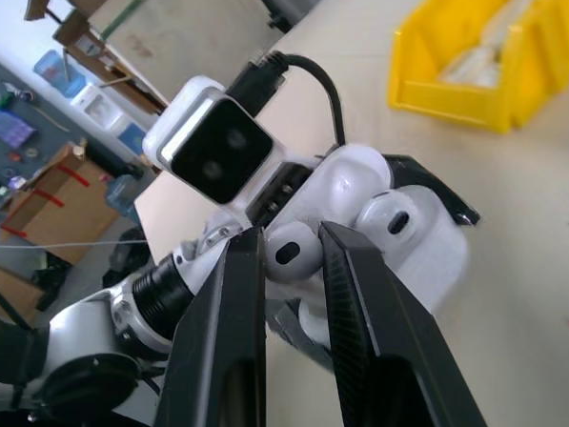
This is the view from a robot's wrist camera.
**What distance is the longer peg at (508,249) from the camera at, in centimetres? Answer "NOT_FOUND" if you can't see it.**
NOT_FOUND

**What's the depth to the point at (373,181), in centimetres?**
12.7 cm.

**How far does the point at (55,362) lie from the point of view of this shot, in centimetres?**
25.6 cm.

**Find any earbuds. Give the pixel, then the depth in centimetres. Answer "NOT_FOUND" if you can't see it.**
(294,250), 9.9 cm

